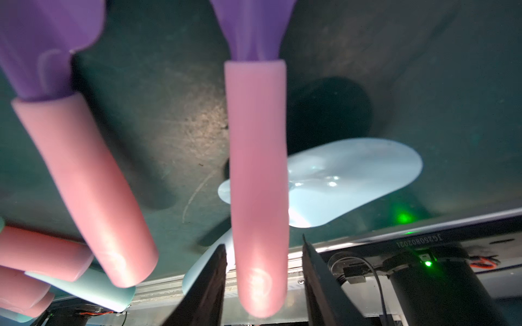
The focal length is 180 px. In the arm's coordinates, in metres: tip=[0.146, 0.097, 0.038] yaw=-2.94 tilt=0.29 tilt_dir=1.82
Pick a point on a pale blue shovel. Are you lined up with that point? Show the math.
Pale blue shovel: pixel (353, 175)
Where the gripper would land: (262, 258)
Error right in the picture ≈ 0.039 m
Error up in the picture ≈ 0.042 m
Picture right, in the arm's axes = (cos(yaw), sin(yaw)) = (cos(-2.94), sin(-2.94)) = (-0.980, -0.200)
Picture up, in the arm's axes = (-sin(yaw), cos(yaw)) = (0.200, -0.980)
Move = error right × picture right + error up × picture up = 0.039 × (-0.980, -0.200) + 0.042 × (0.200, -0.980) = (-0.030, -0.049) m
New position = tip + move = (0.146, 0.097) + (-0.030, -0.049) = (0.116, 0.048) m
Length of the move = √((-0.030)² + (-0.049)²) = 0.057 m
Lined up (within 0.02 m)? 0.057 ≥ 0.02, so no
